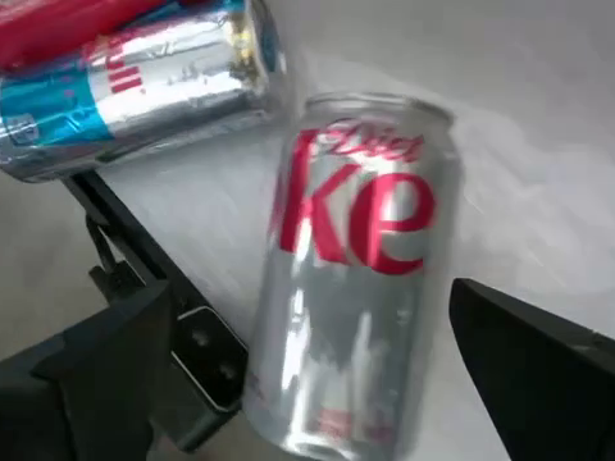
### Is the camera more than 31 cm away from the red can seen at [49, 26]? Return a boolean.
false

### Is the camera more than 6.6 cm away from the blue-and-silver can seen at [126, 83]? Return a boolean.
true

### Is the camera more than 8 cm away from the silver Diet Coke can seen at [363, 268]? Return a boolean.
true

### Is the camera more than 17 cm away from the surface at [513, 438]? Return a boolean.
false

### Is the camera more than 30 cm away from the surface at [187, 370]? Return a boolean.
false

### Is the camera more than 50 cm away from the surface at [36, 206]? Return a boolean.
false

